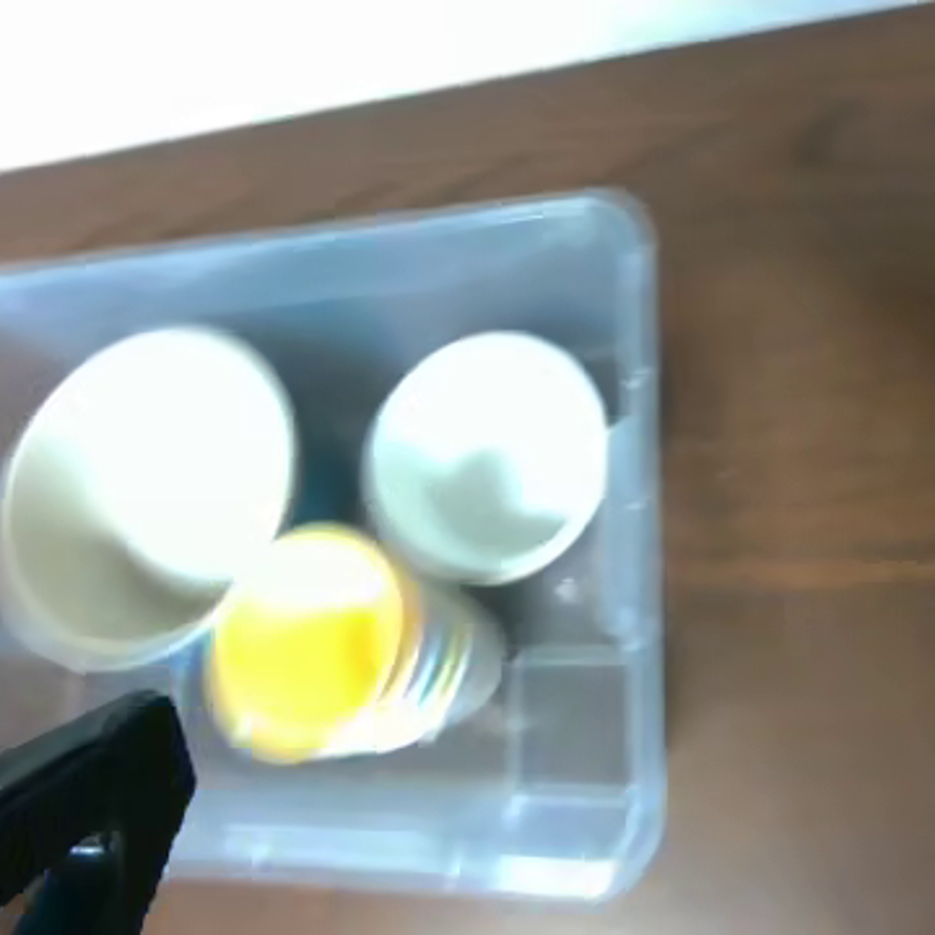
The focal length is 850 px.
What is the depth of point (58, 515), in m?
0.45
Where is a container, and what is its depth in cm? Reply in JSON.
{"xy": [518, 806], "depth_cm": 42.9}
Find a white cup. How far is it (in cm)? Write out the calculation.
Position in the image: (484, 471)
Edge pixels: (484, 333), (484, 583)
Apparent size = 583 − 333 = 250 px
Real size ≈ 12.5 cm
Depth = focal length × real size / apparent size = 850 × 12.5 / 250 = 42.5 cm
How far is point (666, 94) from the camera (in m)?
0.53
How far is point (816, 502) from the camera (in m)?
0.44
